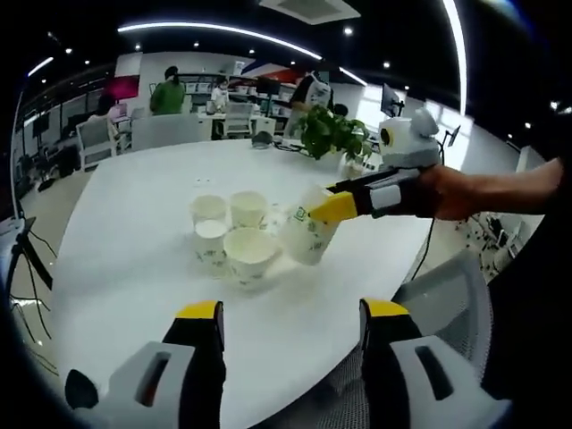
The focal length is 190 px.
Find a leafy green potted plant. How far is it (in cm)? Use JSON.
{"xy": [326, 131], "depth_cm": 75.4}
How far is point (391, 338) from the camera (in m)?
0.061
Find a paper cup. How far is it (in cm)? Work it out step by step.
Pixel: (248, 206)
Edge pixels: (231, 209), (266, 209)
Apparent size = 266 - 231 = 35 px
Physical size: about 6.8 cm
Depth = focal length * physical size / apparent size = 190 * 6.8 / 35 = 36.9 cm
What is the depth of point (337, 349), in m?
0.219
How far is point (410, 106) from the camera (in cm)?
409.0
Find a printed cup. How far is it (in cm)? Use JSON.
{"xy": [207, 207], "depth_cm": 31.8}
